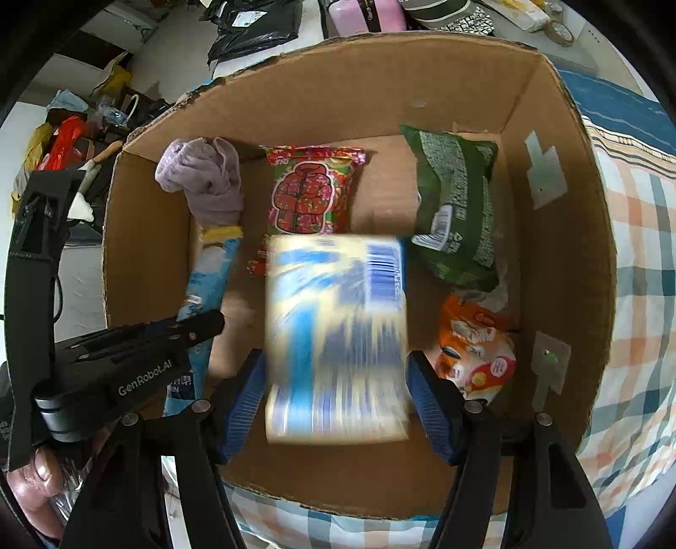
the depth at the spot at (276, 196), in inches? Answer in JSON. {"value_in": 7.4}
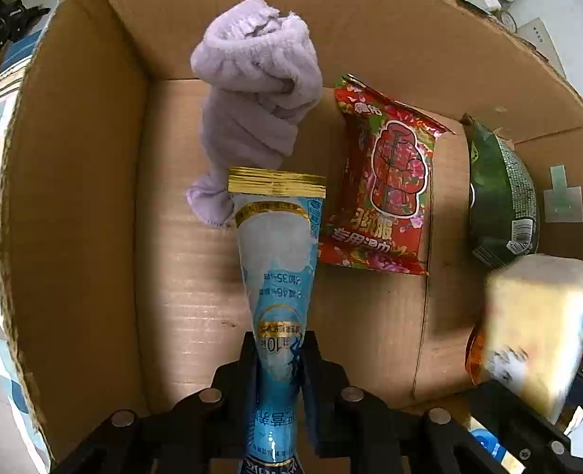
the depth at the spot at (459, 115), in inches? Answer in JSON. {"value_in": 7.3}
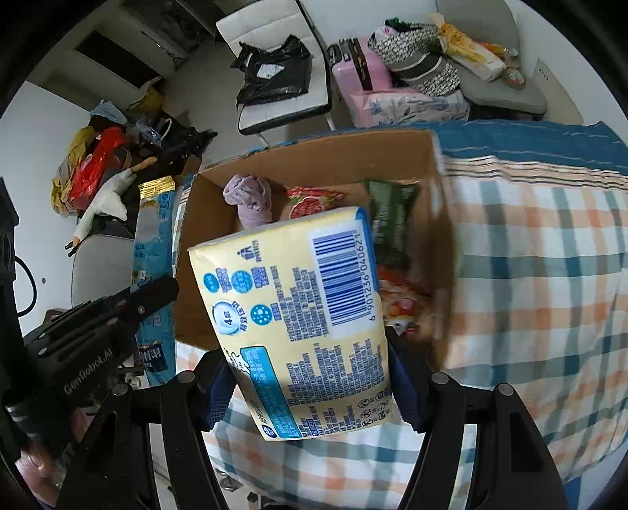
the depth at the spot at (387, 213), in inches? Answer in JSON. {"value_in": 10.3}
